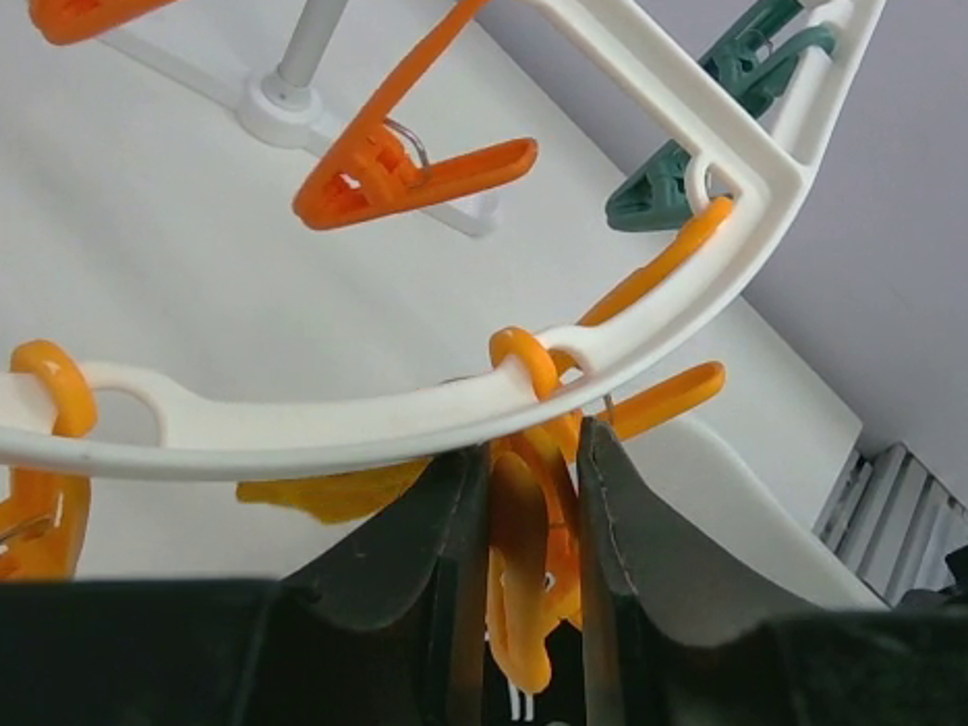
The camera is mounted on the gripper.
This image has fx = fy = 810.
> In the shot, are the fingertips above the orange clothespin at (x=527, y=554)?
Yes.
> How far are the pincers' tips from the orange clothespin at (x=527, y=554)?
Something like 2.1 cm.
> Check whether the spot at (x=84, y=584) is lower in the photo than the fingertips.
Yes.
